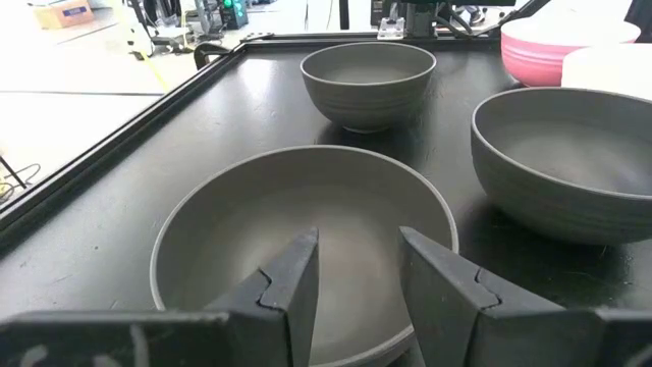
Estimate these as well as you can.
Is it more than 41 centimeters from the camera to the spot at pixel (35, 268)? Answer yes or no.
No.
Estimate how far from the lens the spot at pixel (126, 276) is. Measure in cm.
25.2 centimeters.
Of the two, the spot at pixel (274, 225) and the spot at pixel (47, 93), which is closest to the camera?
The spot at pixel (274, 225).
